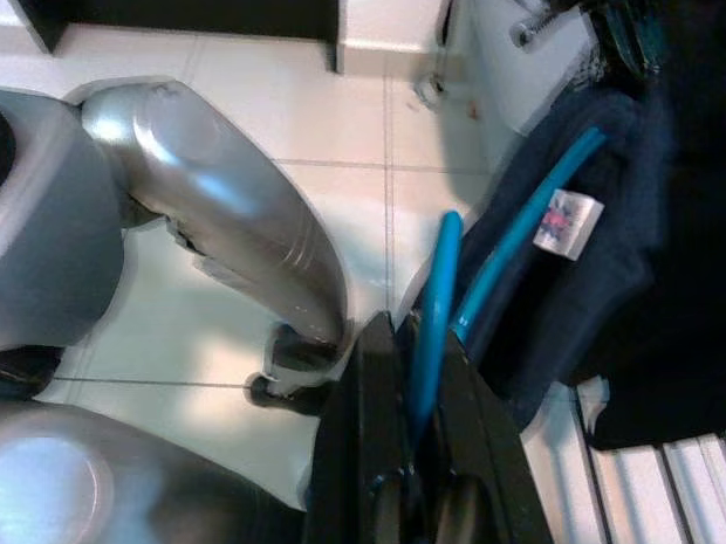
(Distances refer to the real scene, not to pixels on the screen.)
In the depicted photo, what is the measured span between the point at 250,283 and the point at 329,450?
349mm

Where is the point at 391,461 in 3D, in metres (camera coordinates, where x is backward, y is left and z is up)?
(-0.066, -0.004, -0.026)

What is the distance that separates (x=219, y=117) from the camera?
1.078ft

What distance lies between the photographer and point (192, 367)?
2.804 feet

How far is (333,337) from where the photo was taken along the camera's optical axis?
0.555 m

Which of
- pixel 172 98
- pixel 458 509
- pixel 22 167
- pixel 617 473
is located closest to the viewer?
pixel 458 509

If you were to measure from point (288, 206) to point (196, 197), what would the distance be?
0.083 metres

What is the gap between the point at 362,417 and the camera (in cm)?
7.1

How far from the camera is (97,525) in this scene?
0.682 ft

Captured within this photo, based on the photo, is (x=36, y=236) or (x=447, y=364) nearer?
(x=447, y=364)

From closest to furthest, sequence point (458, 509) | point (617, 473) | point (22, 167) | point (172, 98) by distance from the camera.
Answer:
point (458, 509) < point (22, 167) < point (172, 98) < point (617, 473)

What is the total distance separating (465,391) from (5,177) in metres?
0.224

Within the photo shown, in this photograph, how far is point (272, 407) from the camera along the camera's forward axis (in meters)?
0.838

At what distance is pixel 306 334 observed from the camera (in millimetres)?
542

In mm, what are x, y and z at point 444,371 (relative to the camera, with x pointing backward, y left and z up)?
(-80, -14, -17)

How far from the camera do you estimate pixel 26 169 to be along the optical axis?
0.688 feet

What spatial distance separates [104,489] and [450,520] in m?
0.208

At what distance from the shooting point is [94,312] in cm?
25.8

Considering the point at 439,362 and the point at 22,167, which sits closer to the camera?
the point at 439,362

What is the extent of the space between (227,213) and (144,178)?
0.059 metres

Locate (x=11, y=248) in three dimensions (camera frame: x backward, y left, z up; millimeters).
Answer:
(-202, 152, 10)

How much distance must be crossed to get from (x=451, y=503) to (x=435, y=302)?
3.4 cm

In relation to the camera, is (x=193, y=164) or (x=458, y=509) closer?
(x=458, y=509)
